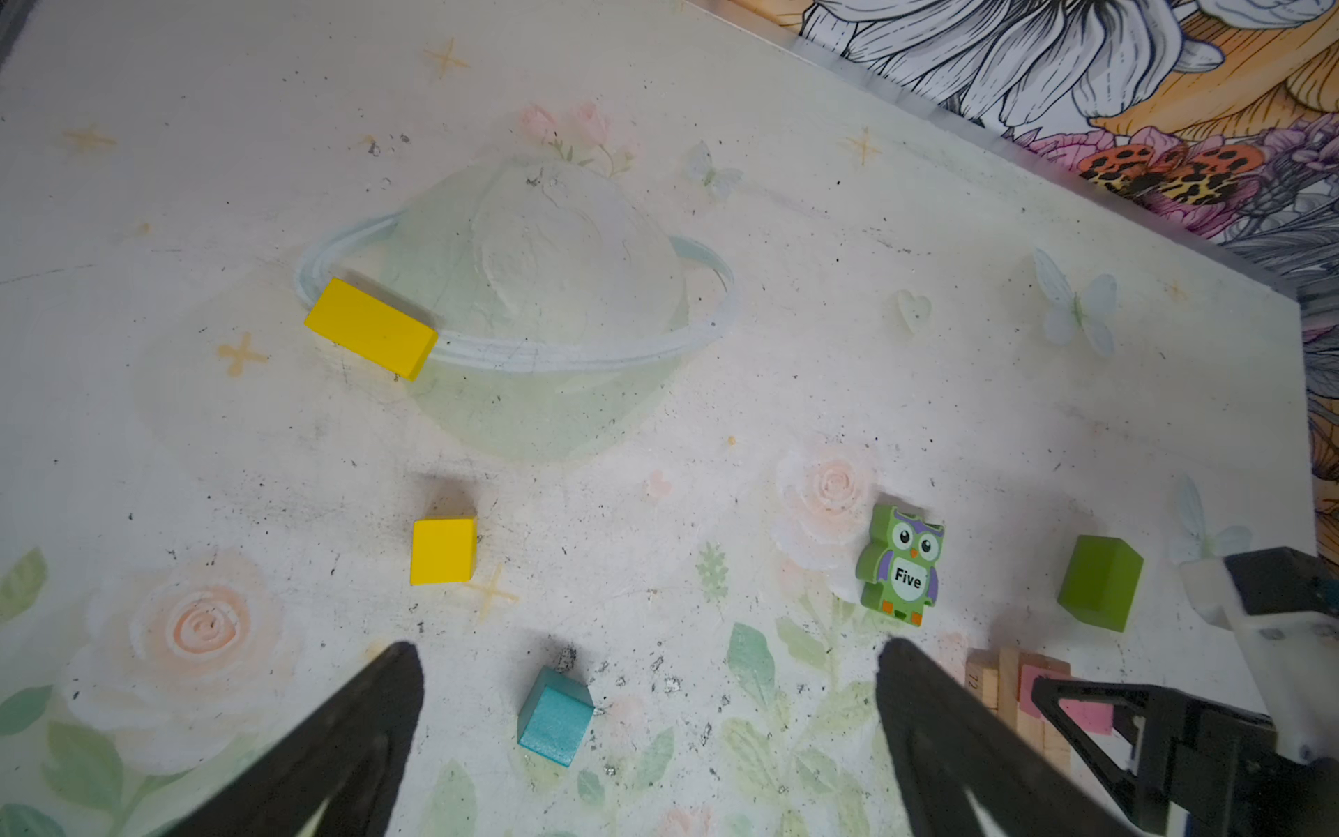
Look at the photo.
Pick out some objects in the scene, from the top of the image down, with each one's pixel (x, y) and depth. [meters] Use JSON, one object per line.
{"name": "yellow rectangular block", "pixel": [344, 314], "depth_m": 0.265}
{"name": "yellow cube", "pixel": [443, 550], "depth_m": 0.247}
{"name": "green owl toy", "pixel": [897, 569], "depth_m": 0.329}
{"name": "green block", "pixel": [1100, 583], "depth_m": 0.366}
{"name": "teal block", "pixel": [556, 713], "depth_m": 0.250}
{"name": "pink block", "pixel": [1095, 718], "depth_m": 0.313}

